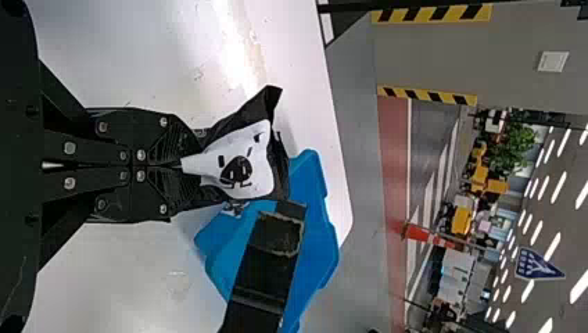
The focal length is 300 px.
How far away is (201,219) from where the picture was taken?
407mm

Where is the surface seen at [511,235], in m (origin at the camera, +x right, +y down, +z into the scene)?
(5.408, 1.745, 7.421)

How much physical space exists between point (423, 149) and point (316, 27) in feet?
14.57

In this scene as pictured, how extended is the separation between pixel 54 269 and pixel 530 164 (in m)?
9.94

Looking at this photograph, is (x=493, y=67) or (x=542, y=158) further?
(x=542, y=158)

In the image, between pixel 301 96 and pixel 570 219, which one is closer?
pixel 301 96

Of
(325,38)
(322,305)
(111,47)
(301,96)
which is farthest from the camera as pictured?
(322,305)

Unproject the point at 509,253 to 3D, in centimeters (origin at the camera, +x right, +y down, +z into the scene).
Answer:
(517.8, 211.6, 714.9)

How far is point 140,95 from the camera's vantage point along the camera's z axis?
0.31 meters

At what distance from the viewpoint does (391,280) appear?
493.3cm

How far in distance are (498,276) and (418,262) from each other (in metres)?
2.41

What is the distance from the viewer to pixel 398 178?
12.711 ft

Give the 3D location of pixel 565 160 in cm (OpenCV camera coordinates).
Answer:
(622.9, -11.9, 683.9)

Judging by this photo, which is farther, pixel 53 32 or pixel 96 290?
pixel 96 290

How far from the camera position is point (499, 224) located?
762.3cm

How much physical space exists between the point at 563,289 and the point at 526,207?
8.925ft

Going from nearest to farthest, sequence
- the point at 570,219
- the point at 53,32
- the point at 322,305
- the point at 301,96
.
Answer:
the point at 53,32, the point at 301,96, the point at 322,305, the point at 570,219

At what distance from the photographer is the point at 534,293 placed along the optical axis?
6.03m

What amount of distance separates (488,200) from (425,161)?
445.3cm

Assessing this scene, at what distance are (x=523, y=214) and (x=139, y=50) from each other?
30.885ft

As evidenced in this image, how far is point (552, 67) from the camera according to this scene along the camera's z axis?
1.84m

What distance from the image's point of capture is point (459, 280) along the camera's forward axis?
22.579 feet

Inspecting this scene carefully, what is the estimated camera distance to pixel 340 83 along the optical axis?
7.047ft
